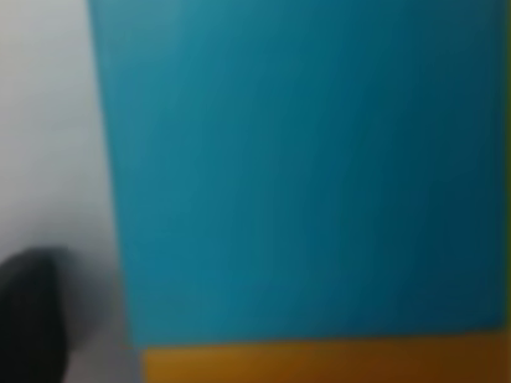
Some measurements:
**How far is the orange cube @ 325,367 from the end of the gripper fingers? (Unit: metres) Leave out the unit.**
0.041

